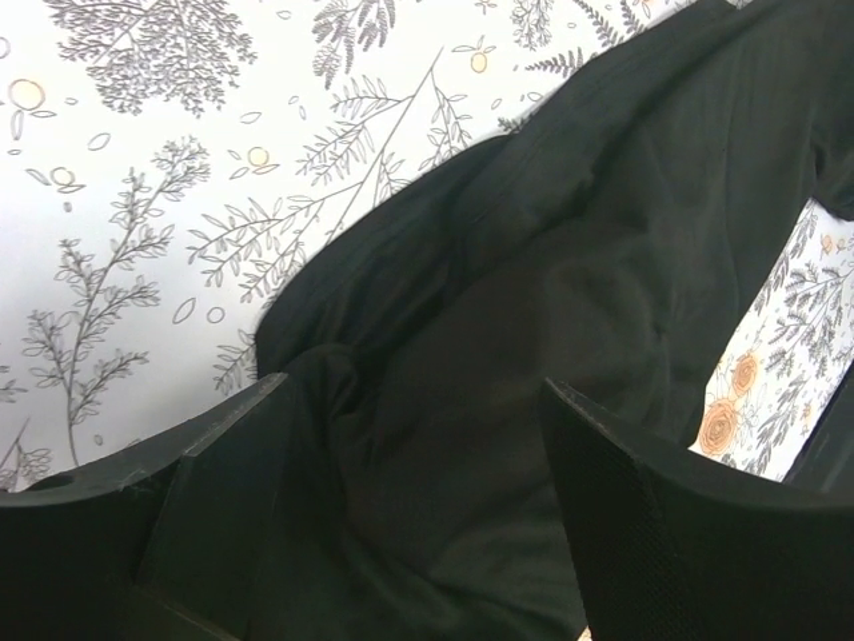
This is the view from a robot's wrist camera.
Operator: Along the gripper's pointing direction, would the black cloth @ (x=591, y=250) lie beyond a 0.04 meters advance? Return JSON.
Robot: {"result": true}
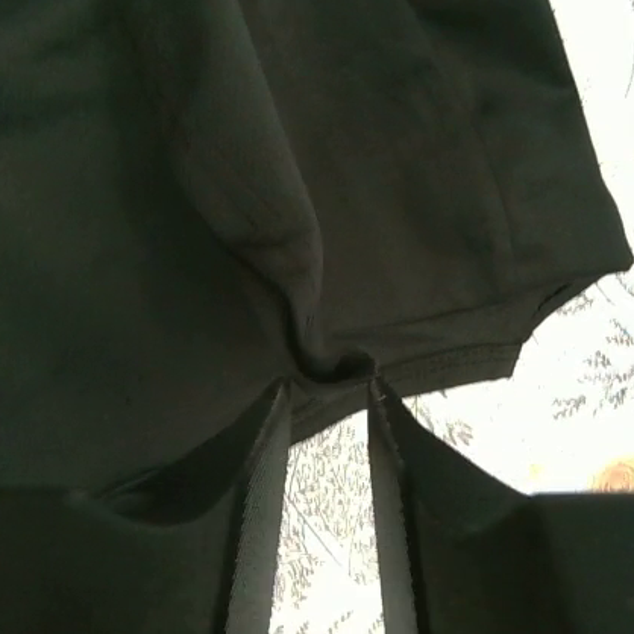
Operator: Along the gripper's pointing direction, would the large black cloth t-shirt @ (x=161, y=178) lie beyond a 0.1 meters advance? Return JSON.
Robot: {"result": false}
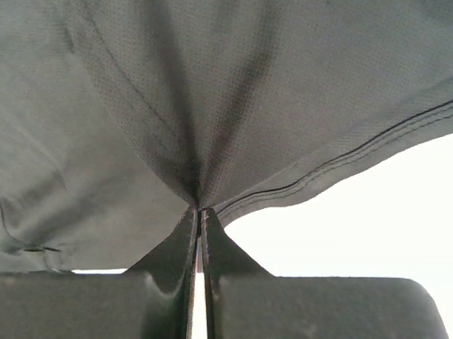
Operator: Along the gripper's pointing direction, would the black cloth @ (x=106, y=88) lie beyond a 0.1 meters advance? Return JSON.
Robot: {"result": false}
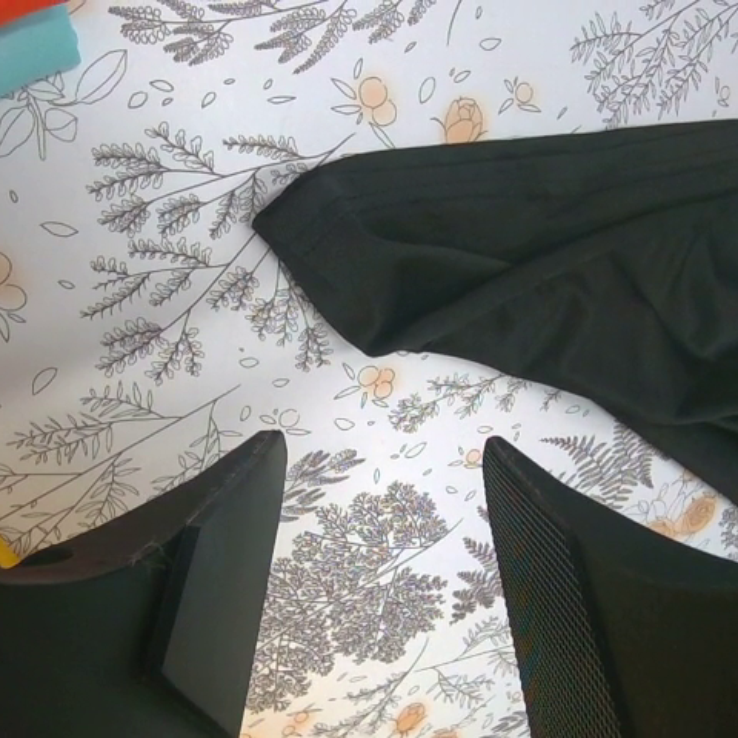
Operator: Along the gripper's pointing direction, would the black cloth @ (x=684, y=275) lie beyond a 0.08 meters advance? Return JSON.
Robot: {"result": true}
